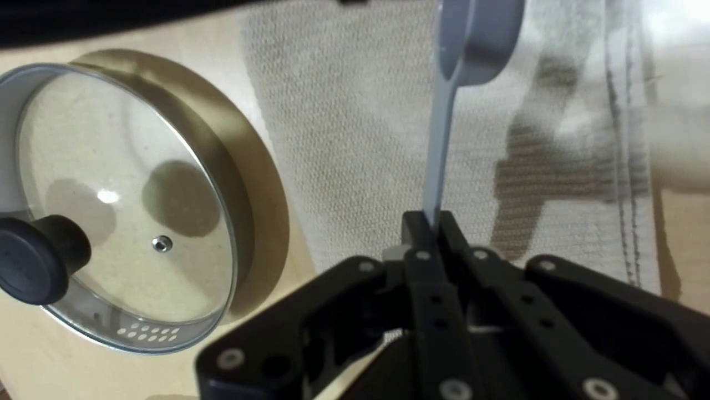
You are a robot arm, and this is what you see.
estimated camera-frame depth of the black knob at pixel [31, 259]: 21 cm
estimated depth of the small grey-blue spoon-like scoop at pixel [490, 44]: 12 cm
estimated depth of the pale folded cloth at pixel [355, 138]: 22 cm
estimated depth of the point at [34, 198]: 31 cm
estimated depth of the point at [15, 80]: 24 cm
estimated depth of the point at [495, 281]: 11 cm
